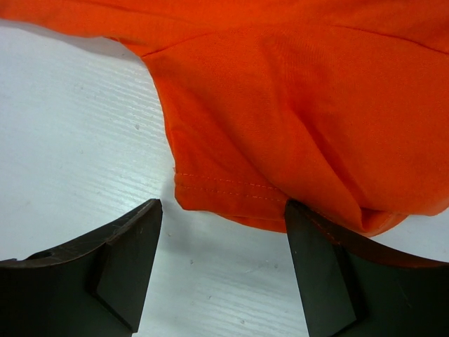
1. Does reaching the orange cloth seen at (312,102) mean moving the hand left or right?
right
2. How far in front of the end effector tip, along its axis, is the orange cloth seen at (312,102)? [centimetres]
approx. 3.2 centimetres
